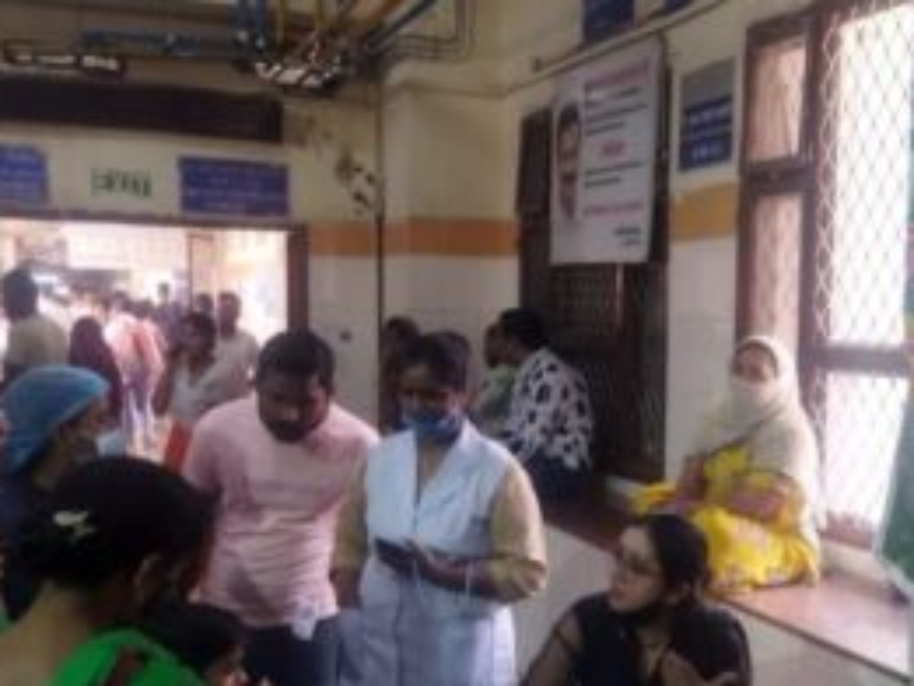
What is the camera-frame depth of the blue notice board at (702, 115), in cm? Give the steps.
Edge pixels: (707, 64), (705, 170)
True span across the view ≈ 36.8 cm
Apparent span = √((707 - 705)² + (170 - 64)²) = 106 px
Focal length ≈ 1250 px
Distance = focal length × true span / apparent span = 1250 × 36.8 / 106 = 434.0 cm
